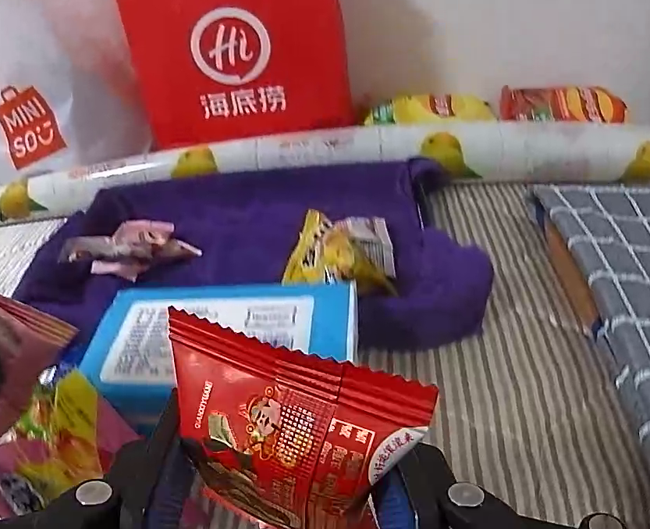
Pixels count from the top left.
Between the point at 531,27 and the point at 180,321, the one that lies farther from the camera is the point at 531,27.
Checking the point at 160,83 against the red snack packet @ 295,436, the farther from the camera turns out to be the point at 160,83.
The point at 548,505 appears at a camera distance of 20.9 centimetres.
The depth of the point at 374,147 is 45.9 centimetres.
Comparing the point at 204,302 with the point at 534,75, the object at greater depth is the point at 534,75.
